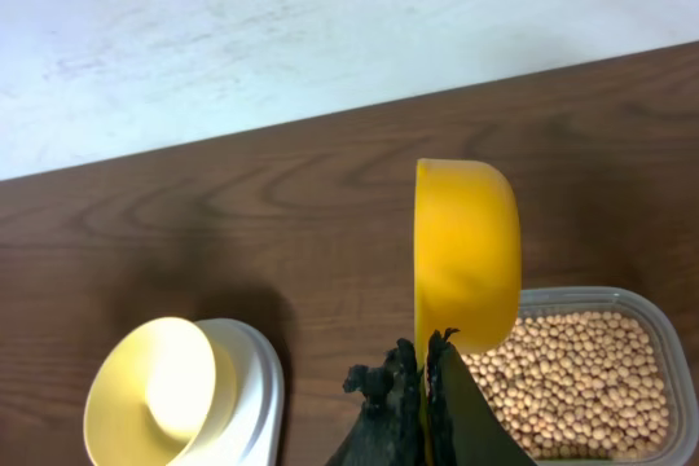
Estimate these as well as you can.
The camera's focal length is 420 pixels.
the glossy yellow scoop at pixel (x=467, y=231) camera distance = 11 cm
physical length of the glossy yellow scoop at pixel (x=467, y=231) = 5 cm
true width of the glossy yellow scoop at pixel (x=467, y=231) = 3 cm
